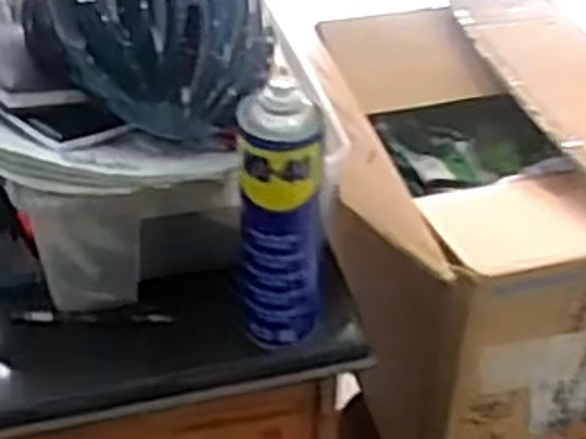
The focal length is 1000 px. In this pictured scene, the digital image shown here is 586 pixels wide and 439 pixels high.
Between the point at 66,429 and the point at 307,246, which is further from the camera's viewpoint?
the point at 66,429

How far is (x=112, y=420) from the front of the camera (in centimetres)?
89.6

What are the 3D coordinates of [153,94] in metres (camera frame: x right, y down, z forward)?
(-0.113, -0.102, 0.820)

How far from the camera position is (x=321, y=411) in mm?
950

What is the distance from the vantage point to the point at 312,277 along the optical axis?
822mm

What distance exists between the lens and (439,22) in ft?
4.428

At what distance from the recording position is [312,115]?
0.730 meters

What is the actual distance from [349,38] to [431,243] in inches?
17.45

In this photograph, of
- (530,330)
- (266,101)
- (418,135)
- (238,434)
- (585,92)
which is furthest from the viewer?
(418,135)

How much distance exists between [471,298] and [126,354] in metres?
0.343

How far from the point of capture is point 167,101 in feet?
2.711

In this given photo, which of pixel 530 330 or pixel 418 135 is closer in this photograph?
pixel 530 330

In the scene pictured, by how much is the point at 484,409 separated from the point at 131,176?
1.780ft

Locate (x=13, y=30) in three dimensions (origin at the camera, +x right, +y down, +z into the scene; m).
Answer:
(-0.245, -0.167, 0.892)

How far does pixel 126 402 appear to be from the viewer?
880 mm

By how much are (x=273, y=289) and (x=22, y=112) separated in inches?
9.76

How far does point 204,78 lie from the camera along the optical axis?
0.845 meters

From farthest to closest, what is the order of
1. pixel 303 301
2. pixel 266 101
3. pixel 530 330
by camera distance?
pixel 530 330, pixel 303 301, pixel 266 101

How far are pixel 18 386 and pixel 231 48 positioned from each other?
0.338 m

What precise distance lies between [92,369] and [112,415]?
0.048m

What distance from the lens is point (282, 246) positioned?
0.781 metres

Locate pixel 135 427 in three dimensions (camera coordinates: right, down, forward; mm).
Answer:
(-136, 181, 902)

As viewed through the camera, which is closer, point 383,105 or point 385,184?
point 385,184
